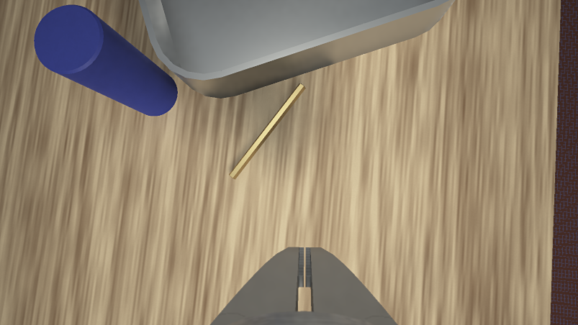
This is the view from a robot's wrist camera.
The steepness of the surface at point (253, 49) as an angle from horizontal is 0 deg.
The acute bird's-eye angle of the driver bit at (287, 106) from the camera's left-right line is 52 deg.
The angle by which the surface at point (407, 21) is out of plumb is 0 deg.
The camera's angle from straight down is 7 deg.
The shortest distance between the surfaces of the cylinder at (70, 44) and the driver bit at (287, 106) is 62 mm.
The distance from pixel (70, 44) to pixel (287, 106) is 113 mm.
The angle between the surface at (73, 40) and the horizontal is 0 deg.
